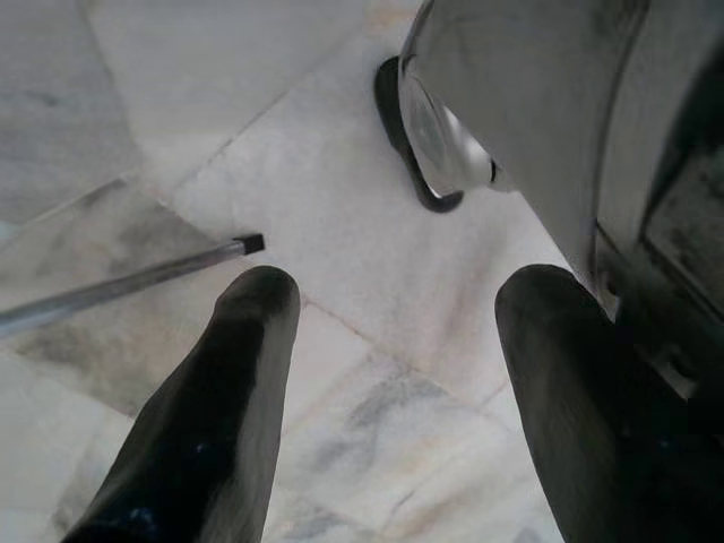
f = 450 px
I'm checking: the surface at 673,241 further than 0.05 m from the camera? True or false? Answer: True
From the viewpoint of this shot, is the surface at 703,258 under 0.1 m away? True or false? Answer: True
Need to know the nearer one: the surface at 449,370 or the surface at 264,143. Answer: The surface at 264,143
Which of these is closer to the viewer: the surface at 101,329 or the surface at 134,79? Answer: The surface at 134,79
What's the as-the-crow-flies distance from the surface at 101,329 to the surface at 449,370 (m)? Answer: About 0.462 m
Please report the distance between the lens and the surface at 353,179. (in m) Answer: About 0.545 m
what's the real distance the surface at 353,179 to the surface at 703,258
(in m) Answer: About 0.498 m
